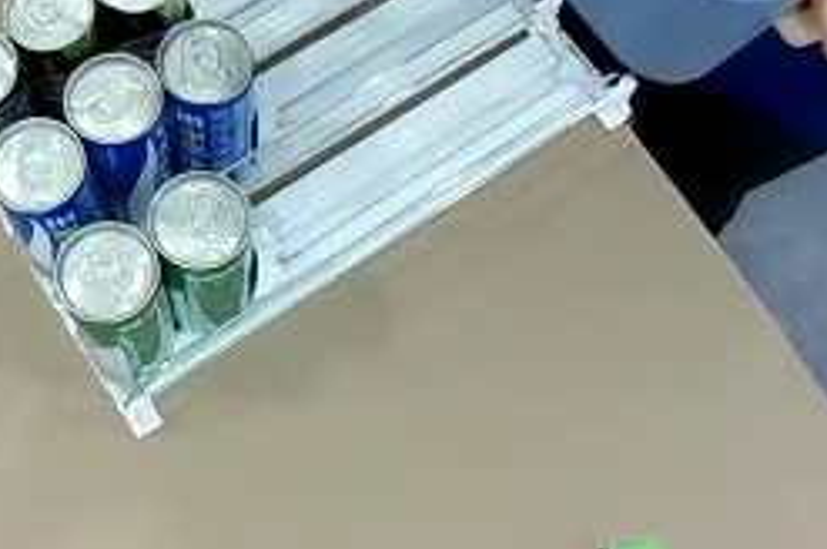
Operator: Explaining to a person looking back at the camera: is the green can @ x=202, y=215 on their left or right relative to the blue can @ x=38, y=165?
Robot: left
Operator: Which side of the image is free of the green can @ x=202, y=215, left or right?
Robot: right
Operator: Starting from the centre of the picture, which direction leads toward the blue can @ x=38, y=165, left or right?
Robot: left
